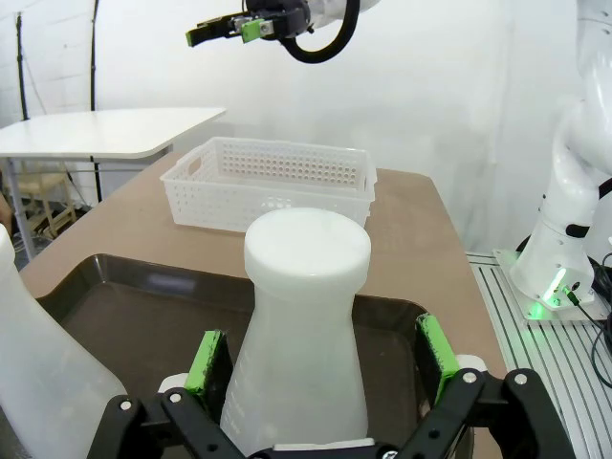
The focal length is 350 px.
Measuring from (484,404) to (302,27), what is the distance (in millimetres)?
458

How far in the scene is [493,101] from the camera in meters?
1.227

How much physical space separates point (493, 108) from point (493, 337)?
1.262 meters

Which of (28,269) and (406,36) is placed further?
(406,36)

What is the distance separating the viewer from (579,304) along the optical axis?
53.4 centimetres

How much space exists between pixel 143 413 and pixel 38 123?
1686 millimetres

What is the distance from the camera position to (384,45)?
1243mm

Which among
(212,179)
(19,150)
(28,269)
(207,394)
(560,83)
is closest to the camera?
(207,394)

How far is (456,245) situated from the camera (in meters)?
0.479

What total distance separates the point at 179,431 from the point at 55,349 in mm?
129

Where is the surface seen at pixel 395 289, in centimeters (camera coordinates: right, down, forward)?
(10.4, 6.4, 38.9)

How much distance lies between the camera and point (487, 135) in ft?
4.248

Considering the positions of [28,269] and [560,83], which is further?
[560,83]

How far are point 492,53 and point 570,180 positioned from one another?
3.197 feet

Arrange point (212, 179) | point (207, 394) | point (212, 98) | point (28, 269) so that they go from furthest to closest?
1. point (212, 98)
2. point (212, 179)
3. point (28, 269)
4. point (207, 394)

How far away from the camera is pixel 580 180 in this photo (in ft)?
1.516

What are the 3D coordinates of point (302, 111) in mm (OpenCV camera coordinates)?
(-13, -537, 1455)

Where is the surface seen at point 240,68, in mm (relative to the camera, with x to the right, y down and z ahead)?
(-295, -750, 1430)

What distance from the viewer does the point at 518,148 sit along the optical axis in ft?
4.185

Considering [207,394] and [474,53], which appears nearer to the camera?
[207,394]

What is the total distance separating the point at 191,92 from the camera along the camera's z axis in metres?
1.529

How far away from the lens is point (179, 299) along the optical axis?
1.123 feet

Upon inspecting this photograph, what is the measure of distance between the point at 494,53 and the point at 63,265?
5.072 ft
